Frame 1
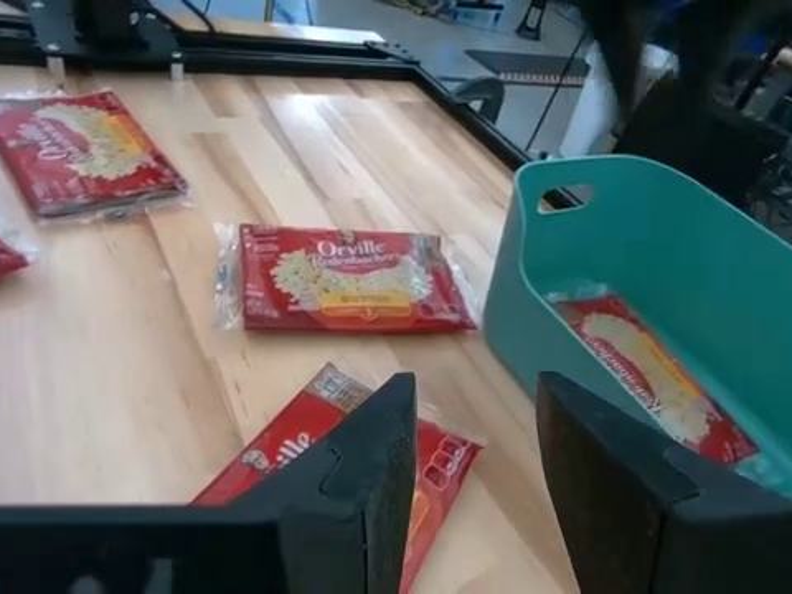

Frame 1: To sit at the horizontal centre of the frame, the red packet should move left.
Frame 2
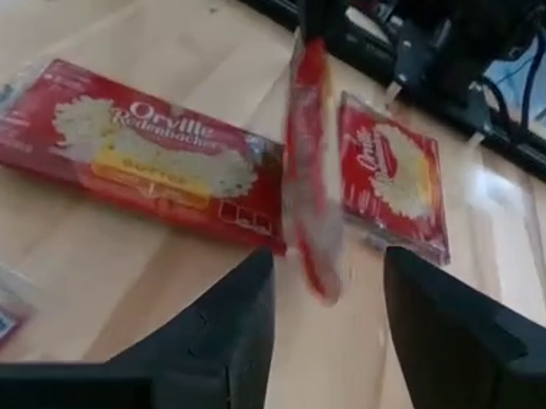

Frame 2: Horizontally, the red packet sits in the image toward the left.
